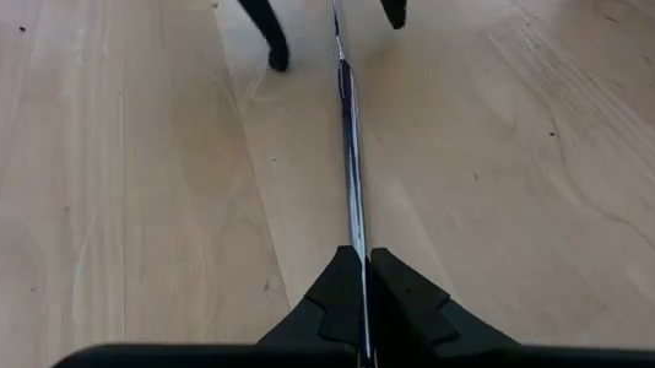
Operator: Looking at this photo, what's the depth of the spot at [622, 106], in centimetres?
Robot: around 13.3 centimetres
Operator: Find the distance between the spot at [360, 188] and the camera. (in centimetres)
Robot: around 11.9 centimetres
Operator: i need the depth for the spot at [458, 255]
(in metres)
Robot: around 0.108 metres
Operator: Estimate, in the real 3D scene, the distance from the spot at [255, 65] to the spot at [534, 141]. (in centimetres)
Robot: around 10.6 centimetres
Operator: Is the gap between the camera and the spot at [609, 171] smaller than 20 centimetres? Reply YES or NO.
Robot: YES
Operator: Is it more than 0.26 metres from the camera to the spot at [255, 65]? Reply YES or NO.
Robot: NO
